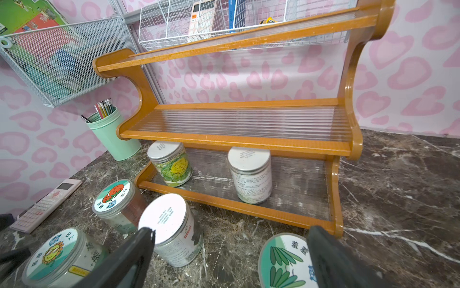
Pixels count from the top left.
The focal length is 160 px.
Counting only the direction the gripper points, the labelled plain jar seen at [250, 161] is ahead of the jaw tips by 199 mm.
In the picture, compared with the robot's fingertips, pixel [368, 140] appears higher.
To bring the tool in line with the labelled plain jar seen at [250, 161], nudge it right.
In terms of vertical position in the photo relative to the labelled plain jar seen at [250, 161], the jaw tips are further down.
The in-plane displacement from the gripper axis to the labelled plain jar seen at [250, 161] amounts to 39 mm to the right and 76 mm down.
